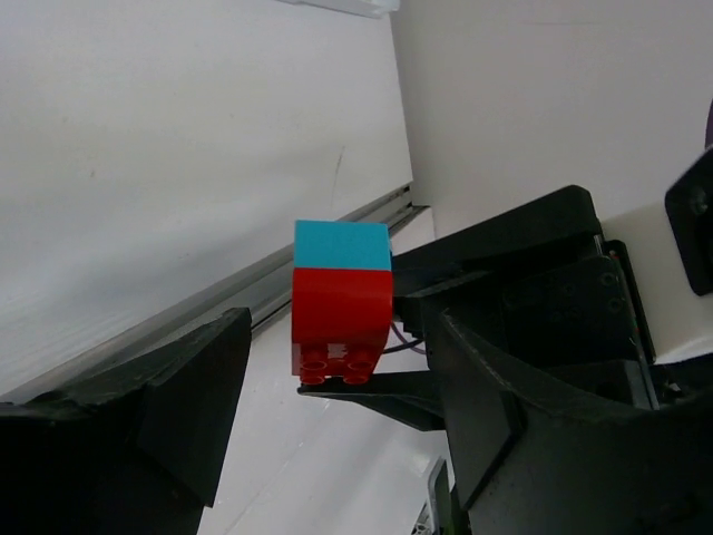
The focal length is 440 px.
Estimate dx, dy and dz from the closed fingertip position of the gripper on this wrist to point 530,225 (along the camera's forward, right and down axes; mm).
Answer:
(25, 76, -35)

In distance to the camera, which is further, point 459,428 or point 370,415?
point 370,415

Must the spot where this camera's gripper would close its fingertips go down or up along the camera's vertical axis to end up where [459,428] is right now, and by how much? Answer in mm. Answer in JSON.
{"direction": "down", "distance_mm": 22}

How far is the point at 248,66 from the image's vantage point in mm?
416

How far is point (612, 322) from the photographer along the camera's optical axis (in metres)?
0.16

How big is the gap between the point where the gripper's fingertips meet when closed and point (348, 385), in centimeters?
4.0

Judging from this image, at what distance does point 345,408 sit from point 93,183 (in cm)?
40.2

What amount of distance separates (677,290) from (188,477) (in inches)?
7.00

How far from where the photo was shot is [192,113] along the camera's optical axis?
36.0 cm

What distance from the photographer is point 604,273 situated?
0.539 feet

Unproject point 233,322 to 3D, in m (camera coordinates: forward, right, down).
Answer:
(0.131, -0.037, 0.015)

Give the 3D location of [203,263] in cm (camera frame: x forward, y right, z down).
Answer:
(37.1, -13.0, -0.7)

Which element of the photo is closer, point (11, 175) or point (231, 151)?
point (11, 175)

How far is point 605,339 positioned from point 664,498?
13.4cm

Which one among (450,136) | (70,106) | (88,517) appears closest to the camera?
(88,517)

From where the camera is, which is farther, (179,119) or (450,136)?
(450,136)

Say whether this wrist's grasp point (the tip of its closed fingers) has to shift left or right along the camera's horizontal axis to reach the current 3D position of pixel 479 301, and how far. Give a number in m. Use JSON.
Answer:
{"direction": "right", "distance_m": 0.062}

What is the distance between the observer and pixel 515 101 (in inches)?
26.74

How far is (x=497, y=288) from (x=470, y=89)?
60.6cm

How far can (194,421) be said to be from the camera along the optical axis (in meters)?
0.10

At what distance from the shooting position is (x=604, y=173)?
65.3 centimetres

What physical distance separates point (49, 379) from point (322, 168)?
35.1 cm

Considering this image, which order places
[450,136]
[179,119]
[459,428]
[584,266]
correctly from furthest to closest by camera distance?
[450,136], [179,119], [584,266], [459,428]

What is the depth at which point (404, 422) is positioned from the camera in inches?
8.32

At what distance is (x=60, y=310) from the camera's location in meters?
0.27

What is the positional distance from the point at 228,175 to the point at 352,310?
0.30m

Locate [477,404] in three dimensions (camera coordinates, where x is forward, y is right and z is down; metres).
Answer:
(0.093, 0.026, 0.028)
